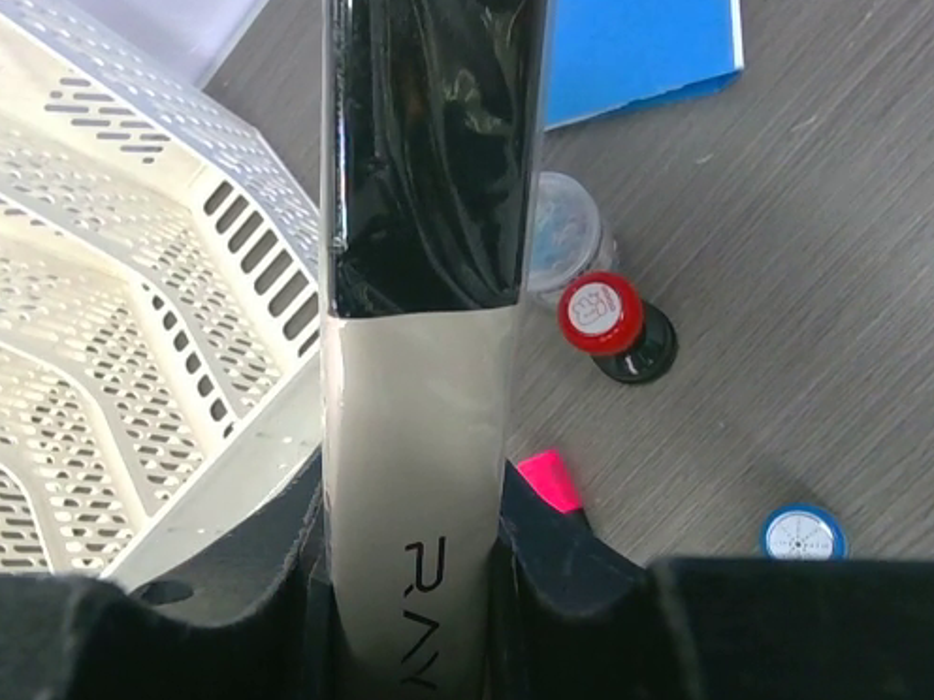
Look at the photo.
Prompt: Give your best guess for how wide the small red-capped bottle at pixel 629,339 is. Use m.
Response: A gripper closing on the small red-capped bottle at pixel 629,339 needs an opening of about 0.03m.

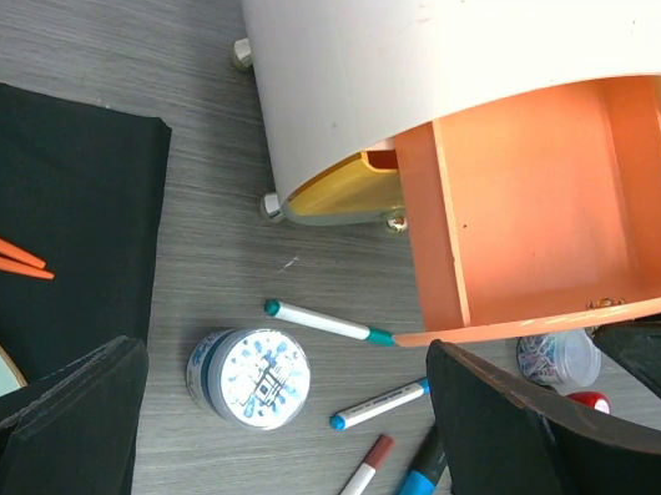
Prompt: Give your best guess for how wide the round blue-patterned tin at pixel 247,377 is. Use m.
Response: A gripper closing on the round blue-patterned tin at pixel 247,377 needs an opening of about 0.06m.

